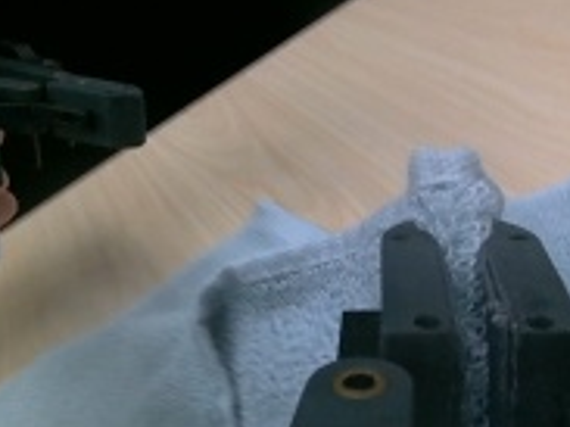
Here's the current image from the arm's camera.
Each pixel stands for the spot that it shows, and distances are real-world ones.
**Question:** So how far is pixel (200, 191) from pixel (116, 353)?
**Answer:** 11.9 centimetres

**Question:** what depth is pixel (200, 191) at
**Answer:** 41.2 centimetres

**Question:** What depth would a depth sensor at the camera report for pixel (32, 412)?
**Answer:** 32.7 centimetres

